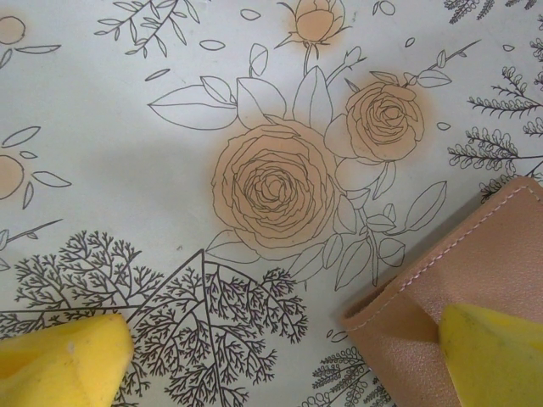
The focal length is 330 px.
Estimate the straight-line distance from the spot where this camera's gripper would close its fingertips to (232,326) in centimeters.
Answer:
1.5

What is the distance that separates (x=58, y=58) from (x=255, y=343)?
10.1cm

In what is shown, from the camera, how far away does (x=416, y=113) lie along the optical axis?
0.108 metres

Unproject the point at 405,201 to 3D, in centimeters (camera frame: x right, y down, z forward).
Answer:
(4.2, -0.1, 10.6)

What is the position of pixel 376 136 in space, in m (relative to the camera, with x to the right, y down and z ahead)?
(0.033, -0.021, 0.105)

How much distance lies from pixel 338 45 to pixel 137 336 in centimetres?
10.8

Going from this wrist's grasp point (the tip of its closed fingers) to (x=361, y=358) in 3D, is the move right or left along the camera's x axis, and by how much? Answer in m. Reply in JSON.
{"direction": "right", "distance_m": 0.025}

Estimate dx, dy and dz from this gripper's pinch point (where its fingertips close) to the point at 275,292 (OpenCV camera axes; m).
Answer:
(-0.002, -0.008, 0.006)

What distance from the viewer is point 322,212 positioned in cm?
10.2

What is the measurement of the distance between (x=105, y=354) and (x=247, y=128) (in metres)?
0.073

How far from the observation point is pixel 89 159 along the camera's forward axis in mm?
95

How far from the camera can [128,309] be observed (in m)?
0.094

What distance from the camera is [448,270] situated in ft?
0.317

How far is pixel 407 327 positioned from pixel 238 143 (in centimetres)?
7.3

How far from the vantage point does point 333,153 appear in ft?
0.340

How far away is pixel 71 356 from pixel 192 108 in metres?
0.070

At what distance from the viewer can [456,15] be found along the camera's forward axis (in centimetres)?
11.1

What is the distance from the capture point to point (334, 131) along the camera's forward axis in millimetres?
104

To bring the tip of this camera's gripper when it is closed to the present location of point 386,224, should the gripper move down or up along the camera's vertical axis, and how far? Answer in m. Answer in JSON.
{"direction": "up", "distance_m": 0.028}

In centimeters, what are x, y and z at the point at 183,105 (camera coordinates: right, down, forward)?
(-2.7, -2.9, 9.9)

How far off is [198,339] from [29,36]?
0.100m

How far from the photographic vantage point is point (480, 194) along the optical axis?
10.9cm
